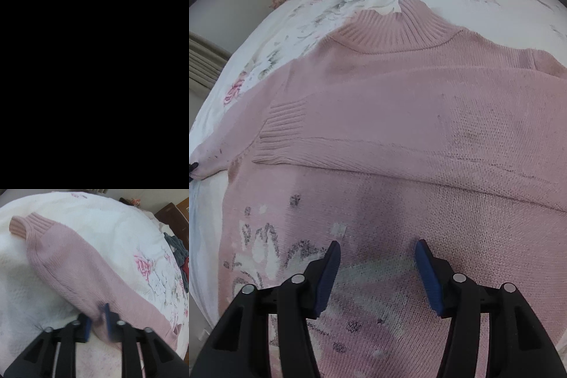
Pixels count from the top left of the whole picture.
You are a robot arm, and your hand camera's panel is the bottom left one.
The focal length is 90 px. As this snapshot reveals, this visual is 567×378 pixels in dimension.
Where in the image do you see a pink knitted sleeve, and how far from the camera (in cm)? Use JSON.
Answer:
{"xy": [75, 270], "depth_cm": 11.7}

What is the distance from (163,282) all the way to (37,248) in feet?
1.405

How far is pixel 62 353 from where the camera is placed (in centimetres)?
4.3

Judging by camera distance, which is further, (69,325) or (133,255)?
(133,255)

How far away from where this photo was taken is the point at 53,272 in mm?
103

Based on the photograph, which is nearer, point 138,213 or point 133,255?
point 133,255

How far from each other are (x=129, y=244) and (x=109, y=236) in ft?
0.257

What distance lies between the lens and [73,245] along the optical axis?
5.02 inches

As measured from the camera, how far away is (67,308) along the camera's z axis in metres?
0.114

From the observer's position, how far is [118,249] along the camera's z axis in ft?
0.633

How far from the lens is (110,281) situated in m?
0.141

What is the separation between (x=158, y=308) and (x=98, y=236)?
0.272 metres

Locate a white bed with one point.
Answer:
(11, 290)

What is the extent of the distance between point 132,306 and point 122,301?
0.029m

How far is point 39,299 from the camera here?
3.85 inches

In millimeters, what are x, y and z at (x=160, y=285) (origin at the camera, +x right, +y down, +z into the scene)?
(249, 8, 272)

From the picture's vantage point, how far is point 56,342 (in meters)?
0.063

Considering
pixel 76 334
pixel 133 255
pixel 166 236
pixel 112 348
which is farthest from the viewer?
pixel 166 236

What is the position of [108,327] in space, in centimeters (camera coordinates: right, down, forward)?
(1.3, 4.1, 7.5)
